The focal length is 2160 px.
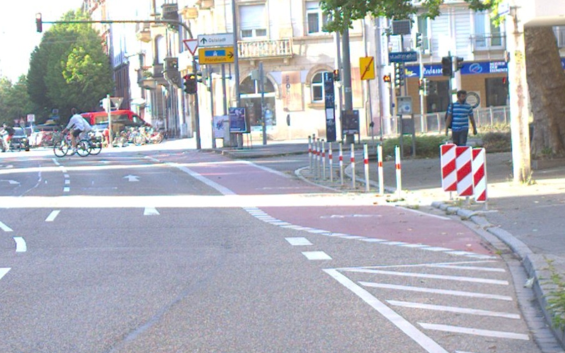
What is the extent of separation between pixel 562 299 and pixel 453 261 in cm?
574

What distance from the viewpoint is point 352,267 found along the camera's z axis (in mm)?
21907

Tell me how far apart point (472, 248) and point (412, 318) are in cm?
833

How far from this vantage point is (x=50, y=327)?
16.0 metres

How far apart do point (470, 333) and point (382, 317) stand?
1.45 m

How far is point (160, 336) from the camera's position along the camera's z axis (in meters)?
15.3

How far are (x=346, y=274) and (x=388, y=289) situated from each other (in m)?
1.49

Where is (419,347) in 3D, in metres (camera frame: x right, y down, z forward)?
(0.91, 1.13, 14.45)

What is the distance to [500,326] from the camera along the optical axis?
52.0 feet

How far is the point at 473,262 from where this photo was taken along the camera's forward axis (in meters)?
22.4

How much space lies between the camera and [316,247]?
2589 cm

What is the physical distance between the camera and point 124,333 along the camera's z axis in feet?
50.7

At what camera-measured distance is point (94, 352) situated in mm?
14493

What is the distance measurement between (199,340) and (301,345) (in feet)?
2.54

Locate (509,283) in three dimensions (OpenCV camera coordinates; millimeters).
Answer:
(2051, 960, 19620)

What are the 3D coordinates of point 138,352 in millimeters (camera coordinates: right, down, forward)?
(-959, 1162, 14373)

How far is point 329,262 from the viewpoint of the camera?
22.7 metres
